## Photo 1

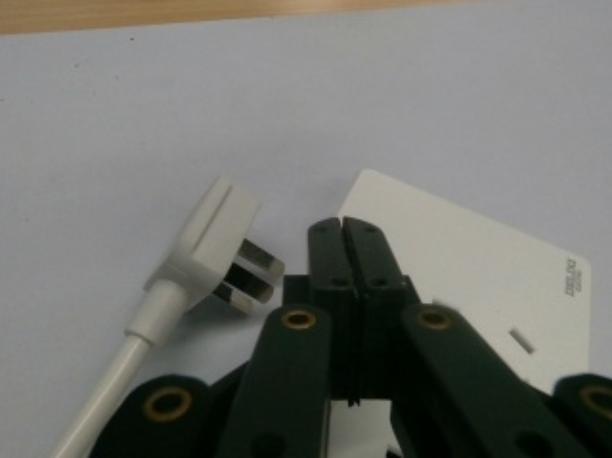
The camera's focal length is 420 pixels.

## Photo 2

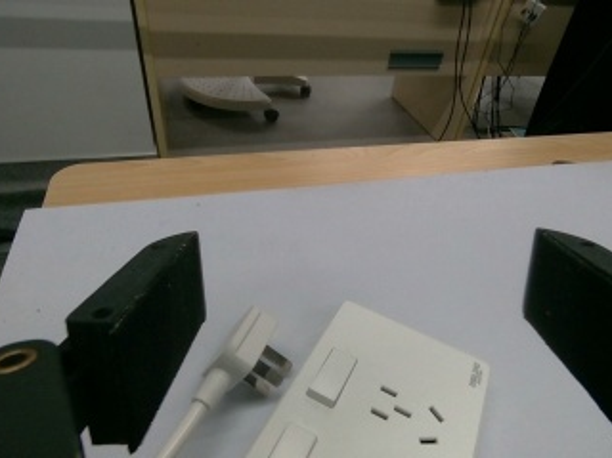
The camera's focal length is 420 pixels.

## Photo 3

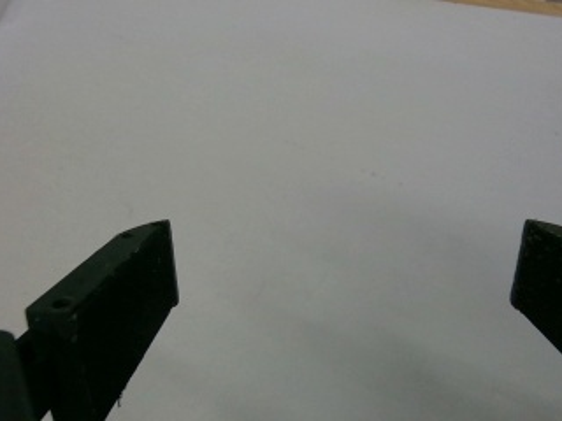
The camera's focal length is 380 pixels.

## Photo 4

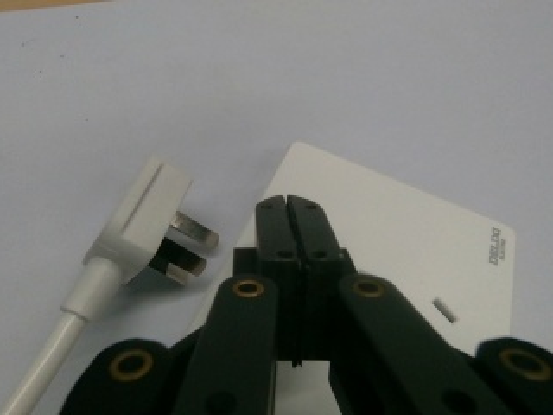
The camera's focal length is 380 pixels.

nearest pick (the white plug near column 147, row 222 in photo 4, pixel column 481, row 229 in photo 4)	the white plug near column 147, row 222 in photo 4
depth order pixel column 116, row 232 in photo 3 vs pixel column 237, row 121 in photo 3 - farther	pixel column 237, row 121 in photo 3
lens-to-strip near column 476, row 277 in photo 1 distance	13 cm
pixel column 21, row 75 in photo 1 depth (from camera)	19 cm
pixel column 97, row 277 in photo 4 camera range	10 cm
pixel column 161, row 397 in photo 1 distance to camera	6 cm
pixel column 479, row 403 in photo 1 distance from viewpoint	5 cm
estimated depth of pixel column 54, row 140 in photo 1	17 cm
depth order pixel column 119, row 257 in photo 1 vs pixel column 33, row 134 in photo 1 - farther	pixel column 33, row 134 in photo 1
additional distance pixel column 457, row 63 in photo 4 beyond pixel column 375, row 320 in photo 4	16 cm
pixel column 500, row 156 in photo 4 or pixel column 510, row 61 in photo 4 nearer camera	pixel column 500, row 156 in photo 4
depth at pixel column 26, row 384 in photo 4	9 cm
